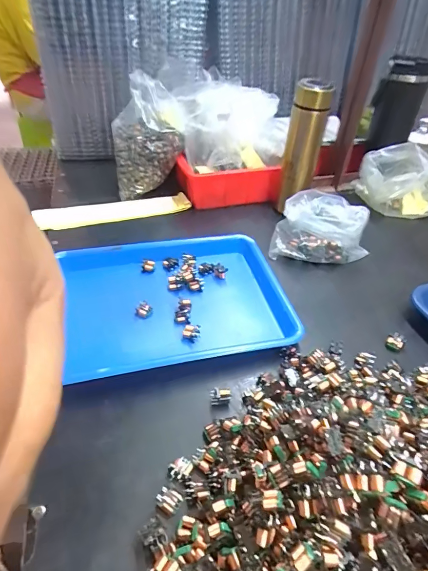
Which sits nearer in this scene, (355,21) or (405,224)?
(405,224)

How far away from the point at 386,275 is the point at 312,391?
0.344m

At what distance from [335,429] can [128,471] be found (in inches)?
8.26

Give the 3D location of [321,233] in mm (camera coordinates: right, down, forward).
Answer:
(176, -83, 572)

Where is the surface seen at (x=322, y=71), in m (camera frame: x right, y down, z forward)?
(0.275, -0.534, 0.919)

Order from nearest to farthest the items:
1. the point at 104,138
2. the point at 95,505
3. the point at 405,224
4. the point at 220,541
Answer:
the point at 220,541
the point at 95,505
the point at 405,224
the point at 104,138

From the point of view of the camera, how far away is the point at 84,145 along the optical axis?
85.6 centimetres

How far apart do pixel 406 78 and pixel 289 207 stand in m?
0.367

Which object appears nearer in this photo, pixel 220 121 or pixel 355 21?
pixel 220 121

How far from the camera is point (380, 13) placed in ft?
2.010

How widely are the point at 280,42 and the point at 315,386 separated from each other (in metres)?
0.838

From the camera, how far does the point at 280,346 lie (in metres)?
0.438

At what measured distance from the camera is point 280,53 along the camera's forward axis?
2.863 ft

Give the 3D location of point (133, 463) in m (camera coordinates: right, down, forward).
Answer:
(-0.083, 0.184, 0.347)

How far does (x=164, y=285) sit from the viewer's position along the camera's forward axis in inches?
21.08

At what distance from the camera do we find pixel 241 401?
1.323ft

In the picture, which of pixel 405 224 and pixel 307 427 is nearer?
pixel 307 427

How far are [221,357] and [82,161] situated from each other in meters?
0.688

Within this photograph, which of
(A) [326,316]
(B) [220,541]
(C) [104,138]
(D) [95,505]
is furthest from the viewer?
(C) [104,138]

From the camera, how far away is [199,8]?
30.09 inches

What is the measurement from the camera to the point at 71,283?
0.542 m

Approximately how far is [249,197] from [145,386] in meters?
0.471

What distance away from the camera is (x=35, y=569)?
278 millimetres
